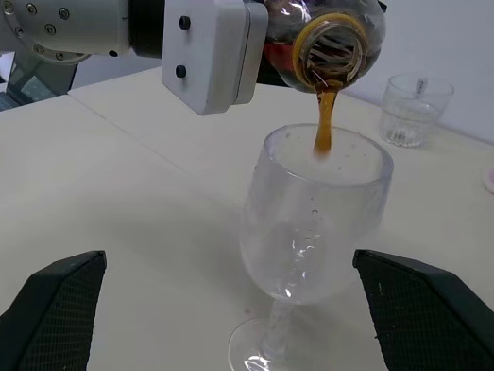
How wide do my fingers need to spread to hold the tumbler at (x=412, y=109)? 8.1 centimeters
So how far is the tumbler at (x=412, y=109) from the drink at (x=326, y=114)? 44.0 centimeters
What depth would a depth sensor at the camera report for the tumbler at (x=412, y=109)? 52.1 centimeters
